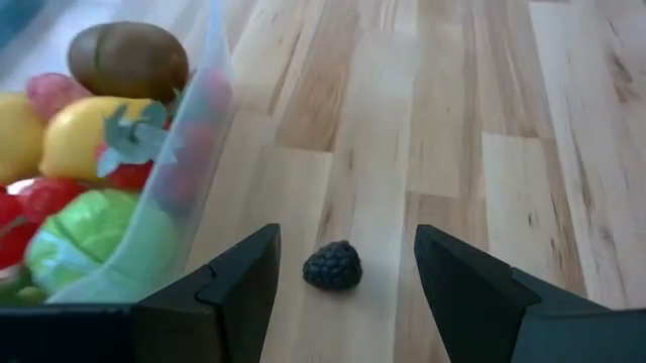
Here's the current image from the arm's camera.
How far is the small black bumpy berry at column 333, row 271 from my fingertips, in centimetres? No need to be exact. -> ~4 centimetres
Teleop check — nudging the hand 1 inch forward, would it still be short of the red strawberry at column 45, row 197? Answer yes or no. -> yes
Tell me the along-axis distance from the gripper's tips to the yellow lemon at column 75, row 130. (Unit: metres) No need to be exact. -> ~0.06 metres
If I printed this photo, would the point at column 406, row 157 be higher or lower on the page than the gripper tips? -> higher
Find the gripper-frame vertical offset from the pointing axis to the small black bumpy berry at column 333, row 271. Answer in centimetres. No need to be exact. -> down: 3 centimetres
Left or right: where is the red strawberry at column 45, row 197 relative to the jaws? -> left
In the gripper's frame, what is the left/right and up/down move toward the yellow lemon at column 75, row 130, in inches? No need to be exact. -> left: 5 inches and up: 1 inch
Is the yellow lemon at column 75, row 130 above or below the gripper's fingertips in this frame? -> above
